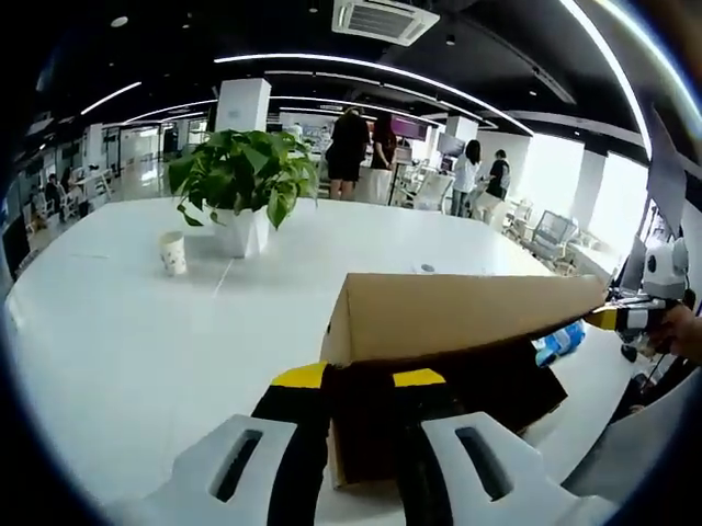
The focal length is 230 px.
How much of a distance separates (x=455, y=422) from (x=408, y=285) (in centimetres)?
6.8

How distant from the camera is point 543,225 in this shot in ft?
8.604

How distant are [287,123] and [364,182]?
4.388 m

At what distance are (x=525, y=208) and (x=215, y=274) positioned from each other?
17.514ft

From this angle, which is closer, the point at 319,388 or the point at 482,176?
the point at 319,388

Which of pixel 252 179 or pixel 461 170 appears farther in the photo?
pixel 461 170

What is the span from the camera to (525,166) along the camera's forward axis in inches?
175.17

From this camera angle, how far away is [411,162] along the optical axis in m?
3.382

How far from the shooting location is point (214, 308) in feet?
1.145

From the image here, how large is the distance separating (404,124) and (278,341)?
3421mm

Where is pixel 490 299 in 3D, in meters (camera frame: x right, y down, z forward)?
(0.073, 0.022, 0.113)

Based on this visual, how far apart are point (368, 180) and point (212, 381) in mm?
2893

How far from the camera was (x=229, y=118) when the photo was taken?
3.878m

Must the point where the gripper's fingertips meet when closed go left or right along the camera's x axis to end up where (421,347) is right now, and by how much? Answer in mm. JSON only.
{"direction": "right", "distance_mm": 28}

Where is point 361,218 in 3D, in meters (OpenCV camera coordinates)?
(0.008, -0.163, 0.889)

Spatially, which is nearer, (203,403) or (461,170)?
(203,403)

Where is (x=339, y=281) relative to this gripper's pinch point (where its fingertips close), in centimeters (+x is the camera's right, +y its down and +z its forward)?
(-4.0, -0.7, 37.0)

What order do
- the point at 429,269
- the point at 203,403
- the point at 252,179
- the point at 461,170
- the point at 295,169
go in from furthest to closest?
the point at 461,170
the point at 429,269
the point at 295,169
the point at 252,179
the point at 203,403

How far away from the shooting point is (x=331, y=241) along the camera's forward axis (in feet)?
2.166

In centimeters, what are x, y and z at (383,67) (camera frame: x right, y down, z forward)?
(43.4, -348.5, 307.6)

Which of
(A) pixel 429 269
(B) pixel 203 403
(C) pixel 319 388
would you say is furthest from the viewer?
(A) pixel 429 269

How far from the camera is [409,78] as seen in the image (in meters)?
3.874

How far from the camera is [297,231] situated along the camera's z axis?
0.688m

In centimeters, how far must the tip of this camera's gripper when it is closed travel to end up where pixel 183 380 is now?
27.6

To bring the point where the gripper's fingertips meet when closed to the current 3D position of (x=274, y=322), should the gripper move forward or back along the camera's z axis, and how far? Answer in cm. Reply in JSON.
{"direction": "forward", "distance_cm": 23.2}

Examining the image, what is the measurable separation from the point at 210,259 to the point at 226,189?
0.202 meters

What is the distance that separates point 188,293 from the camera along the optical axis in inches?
14.27
